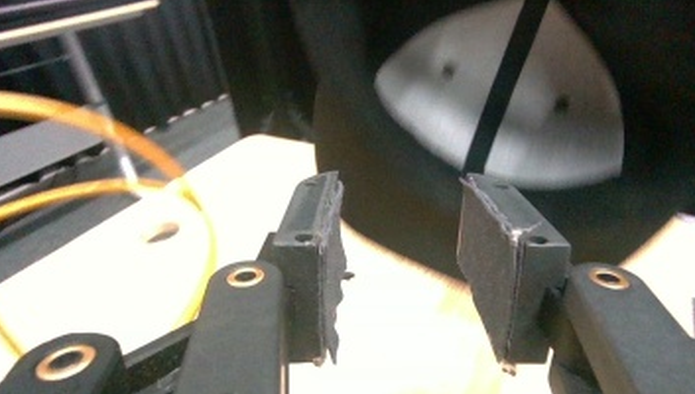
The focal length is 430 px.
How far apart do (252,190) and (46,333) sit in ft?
0.865

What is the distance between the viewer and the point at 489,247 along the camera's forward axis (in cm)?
8.8

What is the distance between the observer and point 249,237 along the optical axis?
480 mm

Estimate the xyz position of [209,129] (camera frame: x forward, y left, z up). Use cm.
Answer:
(236.3, 75.1, 37.2)

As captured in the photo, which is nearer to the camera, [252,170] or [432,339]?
[432,339]

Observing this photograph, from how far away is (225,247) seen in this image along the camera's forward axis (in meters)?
0.469

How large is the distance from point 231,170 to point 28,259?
1.362 metres

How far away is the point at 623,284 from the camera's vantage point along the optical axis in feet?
0.223

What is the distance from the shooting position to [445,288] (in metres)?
0.380

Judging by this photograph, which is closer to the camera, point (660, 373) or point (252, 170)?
point (660, 373)

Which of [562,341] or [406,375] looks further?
[406,375]

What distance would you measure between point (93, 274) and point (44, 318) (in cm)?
5.9

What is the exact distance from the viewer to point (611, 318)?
0.060 m

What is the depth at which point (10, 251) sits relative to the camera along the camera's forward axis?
1595mm

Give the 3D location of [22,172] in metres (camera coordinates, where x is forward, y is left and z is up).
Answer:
(1.536, 1.143, 0.087)

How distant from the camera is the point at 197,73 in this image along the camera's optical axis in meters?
2.438

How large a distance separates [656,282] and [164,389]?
416mm
